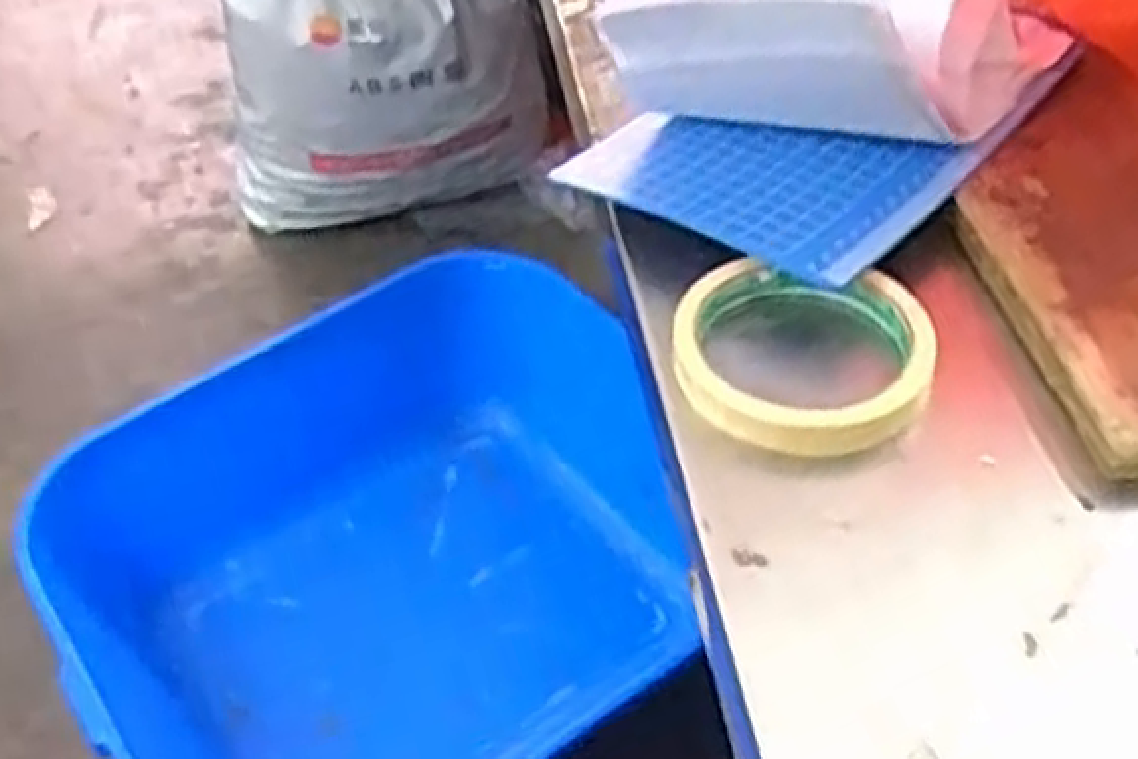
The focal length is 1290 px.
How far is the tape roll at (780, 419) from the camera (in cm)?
49.1
